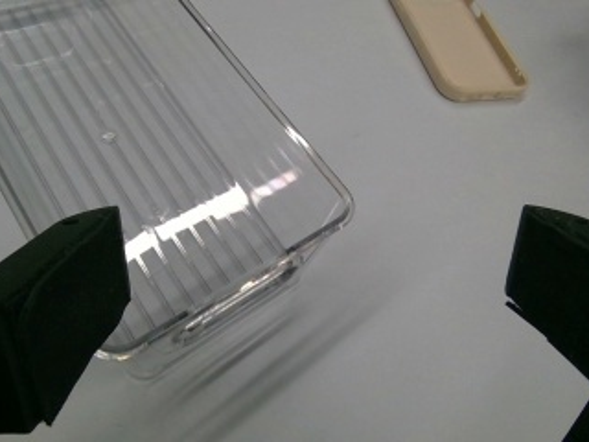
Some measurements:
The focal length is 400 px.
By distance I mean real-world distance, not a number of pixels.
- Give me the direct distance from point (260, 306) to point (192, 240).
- ~4.9 cm
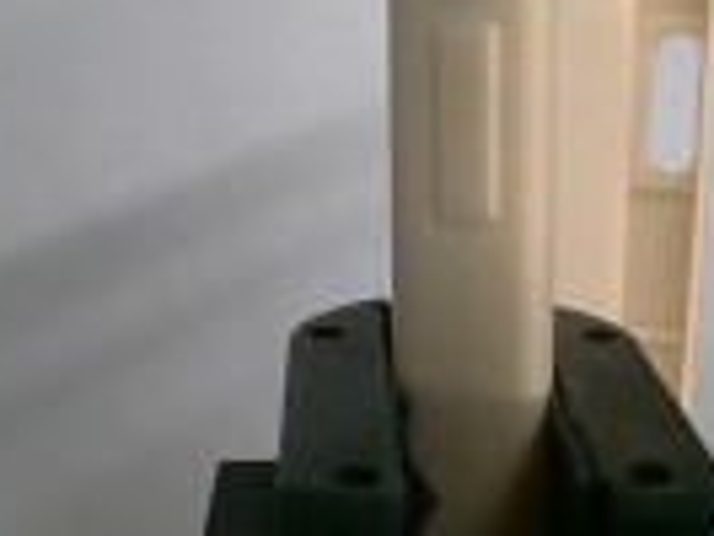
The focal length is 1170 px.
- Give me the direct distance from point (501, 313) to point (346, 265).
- ~14.1 cm
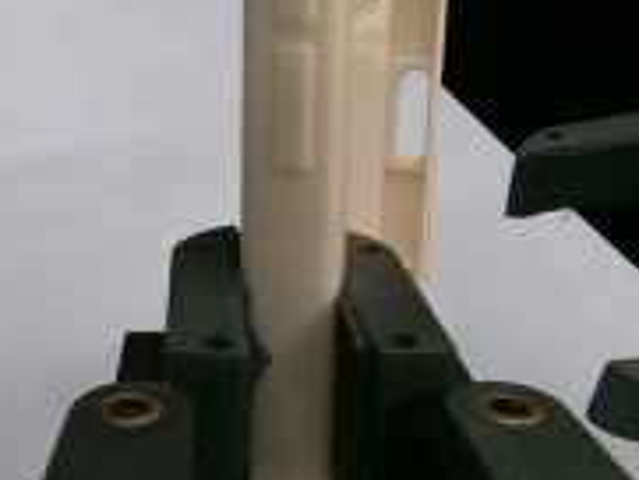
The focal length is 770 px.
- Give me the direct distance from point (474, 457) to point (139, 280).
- ~24.9 cm
